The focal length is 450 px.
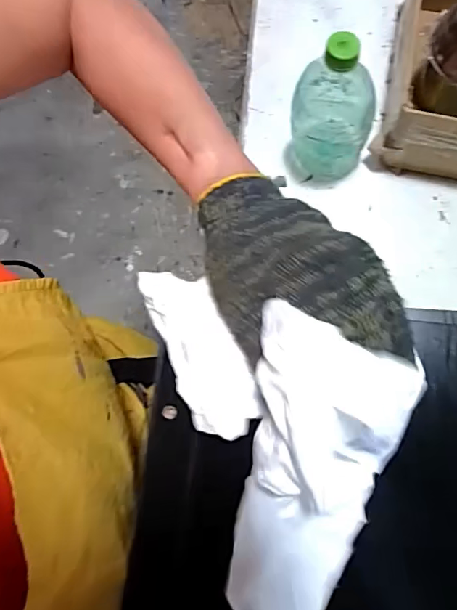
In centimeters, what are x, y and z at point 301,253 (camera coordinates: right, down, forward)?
(3.8, -2.7, 23.0)

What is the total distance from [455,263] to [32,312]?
43.4 cm

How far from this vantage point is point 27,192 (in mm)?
1562

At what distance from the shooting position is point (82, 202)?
1.516 metres

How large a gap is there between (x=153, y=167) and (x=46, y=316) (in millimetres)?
1272

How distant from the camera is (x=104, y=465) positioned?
0.298m

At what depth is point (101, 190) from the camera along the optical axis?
1520mm

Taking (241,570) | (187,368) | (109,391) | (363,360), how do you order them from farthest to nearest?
(109,391)
(187,368)
(241,570)
(363,360)

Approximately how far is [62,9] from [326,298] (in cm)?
24.1

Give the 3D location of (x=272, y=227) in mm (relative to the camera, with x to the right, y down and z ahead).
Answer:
(25, -44, 248)

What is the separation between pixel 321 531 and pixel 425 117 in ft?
1.207

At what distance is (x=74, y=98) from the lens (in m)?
1.549

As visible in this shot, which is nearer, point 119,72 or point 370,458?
point 370,458

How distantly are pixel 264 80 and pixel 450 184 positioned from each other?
28.0 centimetres

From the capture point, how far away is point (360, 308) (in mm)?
233

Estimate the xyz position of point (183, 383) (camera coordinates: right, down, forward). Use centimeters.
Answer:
(-2.4, 4.3, 28.9)

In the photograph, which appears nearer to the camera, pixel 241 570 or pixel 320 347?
pixel 320 347

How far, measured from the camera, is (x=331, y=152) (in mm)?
485

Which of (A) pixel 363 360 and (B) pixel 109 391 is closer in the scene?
(A) pixel 363 360

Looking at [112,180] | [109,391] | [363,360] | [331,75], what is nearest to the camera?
[363,360]

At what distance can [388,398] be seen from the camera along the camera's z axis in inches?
7.55

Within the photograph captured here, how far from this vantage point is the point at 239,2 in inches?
62.02

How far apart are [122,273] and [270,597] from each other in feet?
4.233
